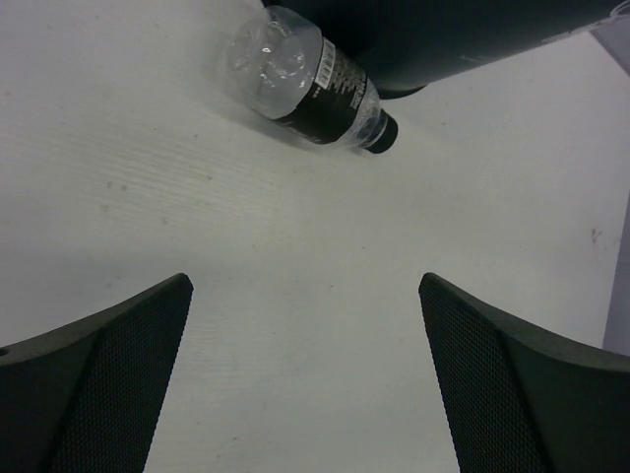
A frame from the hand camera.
<question>What is the distance between the camera and the spot at (343, 423)? In cm, please. Digits only.</question>
<answer>33.0</answer>
<question>Estimate, in the real 3D scene, the distance from the spot at (149, 355) to the spot at (494, 330). In cm, please. Digits only.</question>
<answer>9.9</answer>
<question>If you measured straight from the spot at (226, 260) to the spot at (587, 277) with a ruler, what would you get? In cm, please. Digits only.</question>
<answer>54.4</answer>
<question>How far off is the spot at (343, 423) from the spot at (608, 180)? In cm, please. Digits only.</question>
<answer>53.9</answer>
<question>Quick one: depth of the spot at (587, 277)? In cm, please. Digits only.</question>
<answer>55.8</answer>
<question>Under 50 centimeters from the camera, the spot at (226, 260)? (yes/no)</question>
<answer>yes</answer>
<question>What is the depth value of the spot at (198, 381)? In cm, please. Digits only.</question>
<answer>25.9</answer>
